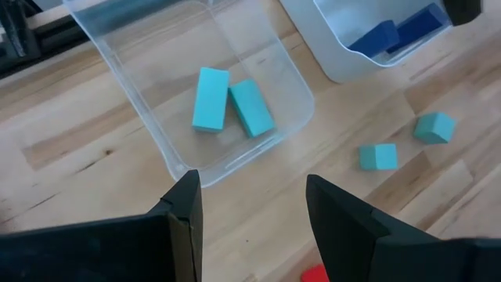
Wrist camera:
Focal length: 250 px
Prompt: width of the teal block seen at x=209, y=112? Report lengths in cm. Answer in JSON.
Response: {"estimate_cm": 3.0}

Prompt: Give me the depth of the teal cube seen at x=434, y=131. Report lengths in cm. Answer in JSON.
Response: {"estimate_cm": 31.7}

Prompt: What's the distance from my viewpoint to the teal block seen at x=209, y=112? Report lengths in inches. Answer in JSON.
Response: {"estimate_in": 10.0}

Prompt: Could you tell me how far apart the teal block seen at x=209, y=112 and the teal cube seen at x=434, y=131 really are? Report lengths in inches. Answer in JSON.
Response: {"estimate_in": 11.0}

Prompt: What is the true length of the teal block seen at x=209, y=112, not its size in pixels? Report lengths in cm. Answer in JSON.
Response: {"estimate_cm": 6.3}

